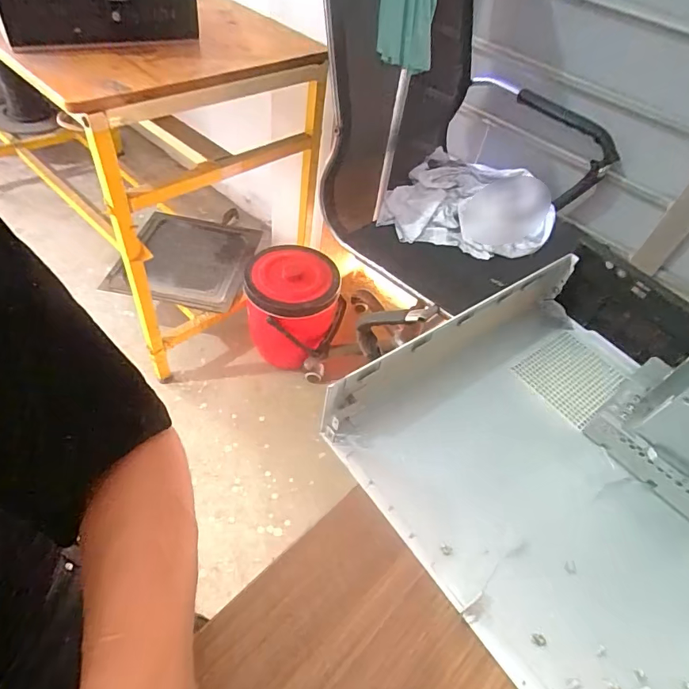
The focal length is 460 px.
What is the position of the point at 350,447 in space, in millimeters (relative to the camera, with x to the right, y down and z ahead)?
(5, 85, 379)

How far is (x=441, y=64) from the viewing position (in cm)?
117.5

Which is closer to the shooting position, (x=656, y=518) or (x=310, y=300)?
(x=656, y=518)

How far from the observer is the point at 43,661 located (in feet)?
1.188

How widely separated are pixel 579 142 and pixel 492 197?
0.234 meters

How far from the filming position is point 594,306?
492 millimetres

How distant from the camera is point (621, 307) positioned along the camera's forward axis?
1.562 ft

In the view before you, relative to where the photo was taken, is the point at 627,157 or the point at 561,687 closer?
the point at 561,687

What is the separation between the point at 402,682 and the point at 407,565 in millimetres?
68

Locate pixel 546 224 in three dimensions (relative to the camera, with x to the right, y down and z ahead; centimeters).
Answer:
(45.4, -27.0, 103.1)

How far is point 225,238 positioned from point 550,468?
3.977ft

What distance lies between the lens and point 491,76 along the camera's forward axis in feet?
3.463

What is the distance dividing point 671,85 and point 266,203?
1.138 m

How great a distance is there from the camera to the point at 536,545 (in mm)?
347

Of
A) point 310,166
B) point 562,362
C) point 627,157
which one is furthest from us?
point 310,166

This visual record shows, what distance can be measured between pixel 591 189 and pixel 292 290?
0.724 meters

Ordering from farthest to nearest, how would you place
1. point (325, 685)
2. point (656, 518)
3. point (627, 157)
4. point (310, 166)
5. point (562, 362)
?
point (310, 166) > point (627, 157) > point (562, 362) > point (656, 518) > point (325, 685)

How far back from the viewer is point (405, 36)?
2.896 ft

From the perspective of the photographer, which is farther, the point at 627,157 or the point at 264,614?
the point at 627,157

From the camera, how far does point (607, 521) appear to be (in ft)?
1.203

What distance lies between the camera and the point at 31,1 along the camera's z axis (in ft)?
2.371

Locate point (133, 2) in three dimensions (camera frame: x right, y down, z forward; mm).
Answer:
(-355, -574, 770)

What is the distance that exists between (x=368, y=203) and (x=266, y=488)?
0.762 meters
